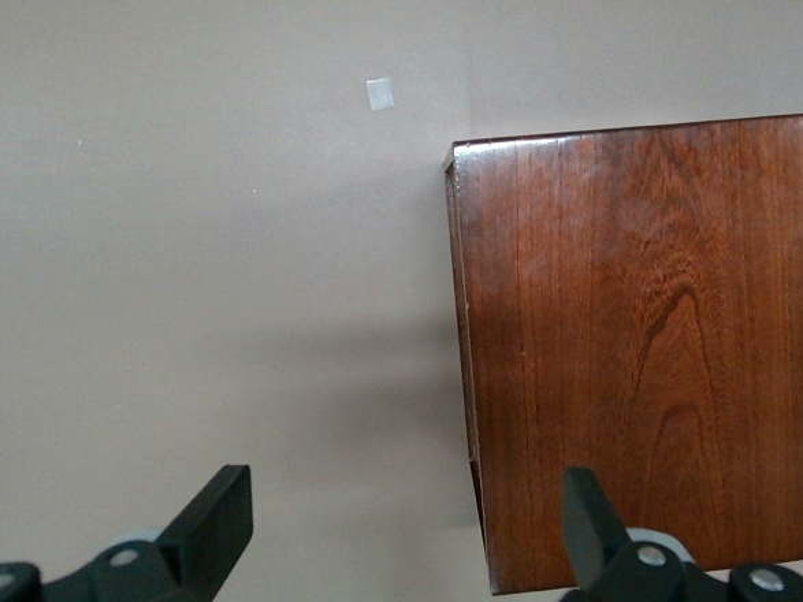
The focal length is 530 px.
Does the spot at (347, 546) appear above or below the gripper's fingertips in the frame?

below

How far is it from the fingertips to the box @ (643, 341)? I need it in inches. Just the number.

10.5

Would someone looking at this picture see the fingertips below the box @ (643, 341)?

yes

